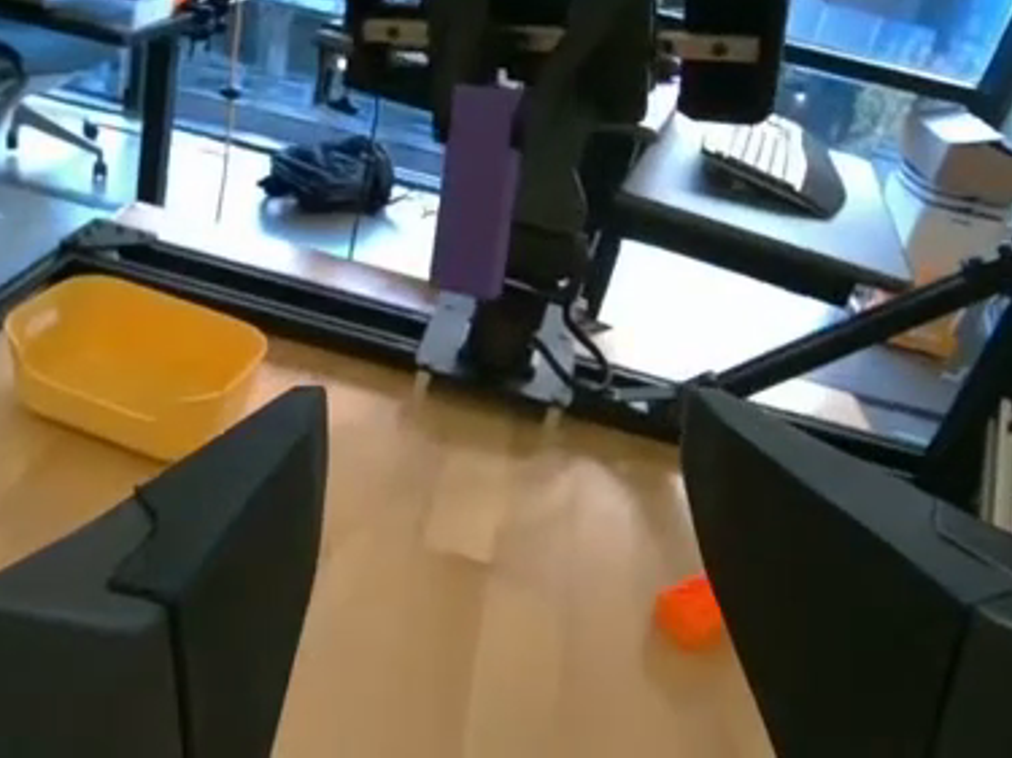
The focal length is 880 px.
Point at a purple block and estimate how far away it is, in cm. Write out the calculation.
Location: (481, 160)
Edge pixels: (466, 291), (491, 87)
Apparent span = √((491 − 466)² + (291 − 87)²) = 206 px
True span ≈ 9.3 cm
Distance from the camera = focal length × true span ÷ apparent span = 880 × 9.3 ÷ 206 = 39.7 cm
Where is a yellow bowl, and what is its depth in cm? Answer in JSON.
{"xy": [138, 365], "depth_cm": 63.0}
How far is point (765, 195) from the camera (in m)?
1.159
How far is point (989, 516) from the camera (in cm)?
63.1
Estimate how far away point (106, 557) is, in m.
0.064
